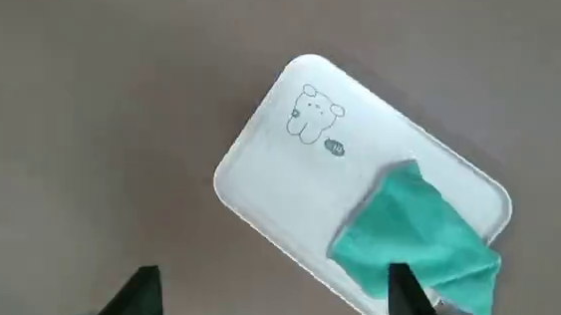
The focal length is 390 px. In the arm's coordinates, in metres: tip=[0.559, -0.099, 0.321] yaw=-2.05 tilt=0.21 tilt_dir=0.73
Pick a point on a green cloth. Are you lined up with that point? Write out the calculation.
Green cloth: at (408, 224)
Spot straight below the gripper: (344, 166)
Offset right in the image ≈ 0.071 m
Offset up in the image ≈ -0.059 m
Image right, in the arm's axes = (cos(yaw), sin(yaw)) = (cos(-2.05), sin(-2.05)) = (-0.461, -0.887)
Image up, in the arm's axes = (-sin(yaw), cos(yaw)) = (0.887, -0.461)
Move = offset right × image right + offset up × image up = 0.071 × (-0.461, -0.887) + (-0.059) × (0.887, -0.461) = (-0.085, -0.036) m
Target = tip + move = (0.559, -0.099) + (-0.085, -0.036) = (0.474, -0.135) m
Distance to move = √((-0.085)² + (-0.036)²) = 0.092 m
Lined up (within 0.02 m)? 0.092 ≥ 0.02, so no
